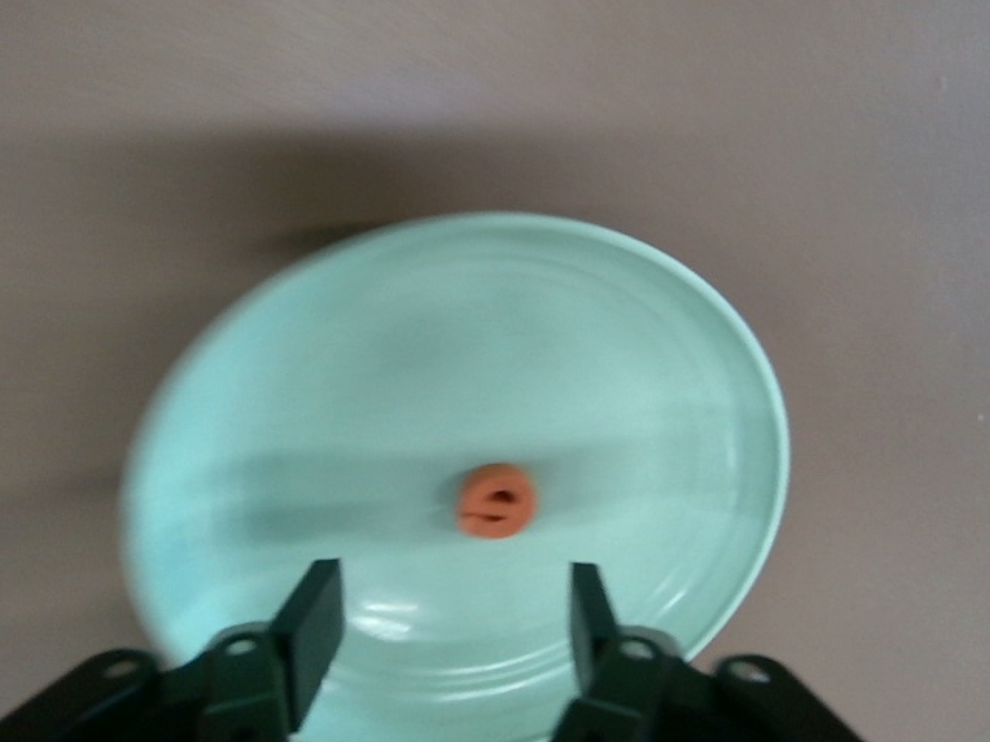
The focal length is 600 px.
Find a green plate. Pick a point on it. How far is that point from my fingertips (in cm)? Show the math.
Where the fingertips would meet: at (459, 591), depth: about 16.4 cm
Green plate: at (279, 402), depth: about 17.0 cm
Forward = object depth - fingertip depth = 17.0 - 16.4 = 0.6 cm
Right of the fingertips: about -5.2 cm
Down from the fingertips: about -5.1 cm
Distance = sqrt(forward^2 + right^2 + down^2) = sqrt(0.6^2 + (-5.2)^2 + (-5.1)^2) = 7.3 cm
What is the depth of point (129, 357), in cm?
16.5
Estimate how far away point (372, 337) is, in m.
0.171
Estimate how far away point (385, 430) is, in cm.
18.3
